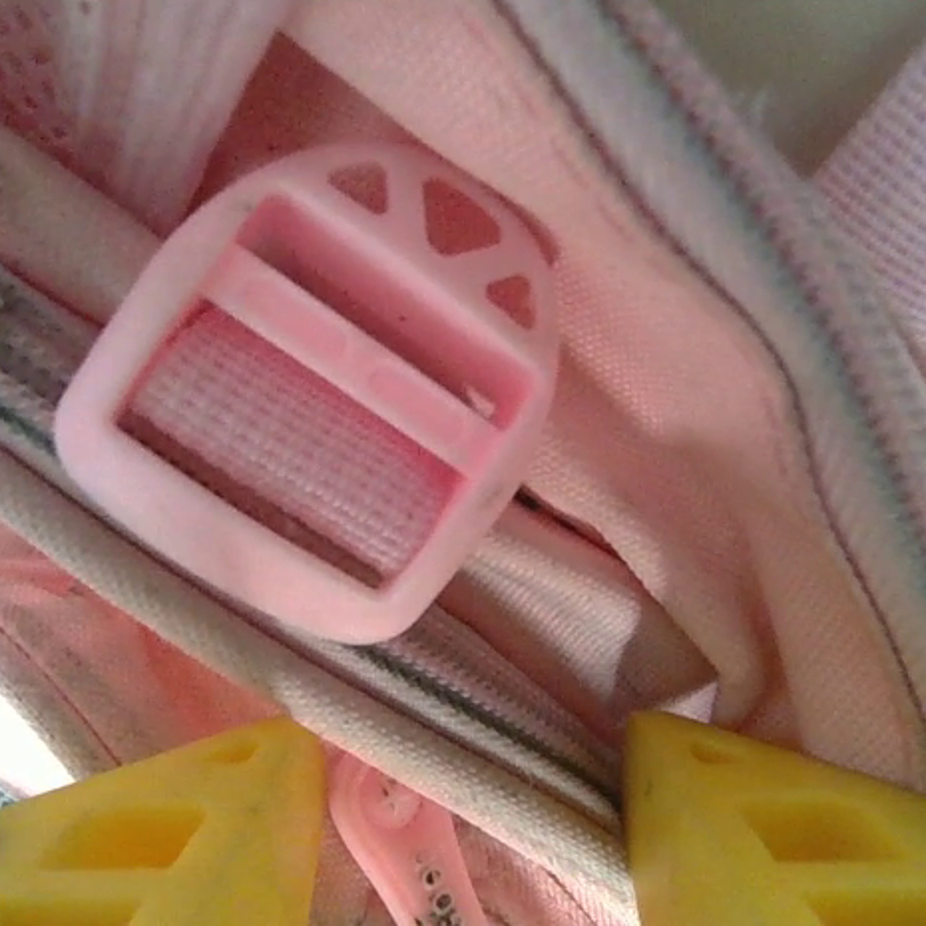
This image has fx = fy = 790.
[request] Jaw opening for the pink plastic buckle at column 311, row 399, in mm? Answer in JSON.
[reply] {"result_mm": 33}
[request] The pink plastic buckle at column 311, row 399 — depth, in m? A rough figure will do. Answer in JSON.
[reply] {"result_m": 0.06}
